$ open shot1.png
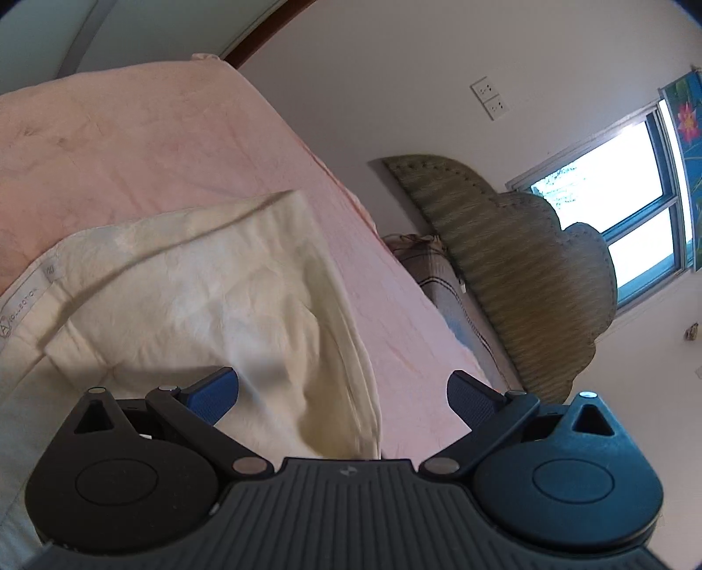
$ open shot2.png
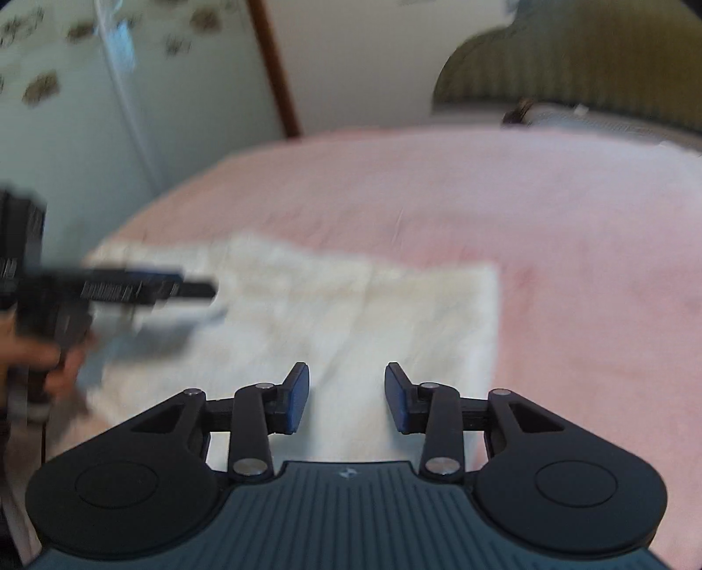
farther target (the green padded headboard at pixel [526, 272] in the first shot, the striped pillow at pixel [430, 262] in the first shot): The green padded headboard.
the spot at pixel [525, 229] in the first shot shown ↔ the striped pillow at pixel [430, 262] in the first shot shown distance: 20.5 inches.
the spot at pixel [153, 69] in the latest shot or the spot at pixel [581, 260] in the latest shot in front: The spot at pixel [581, 260] in the latest shot.
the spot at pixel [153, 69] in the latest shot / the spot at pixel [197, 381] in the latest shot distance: 48.7 inches.
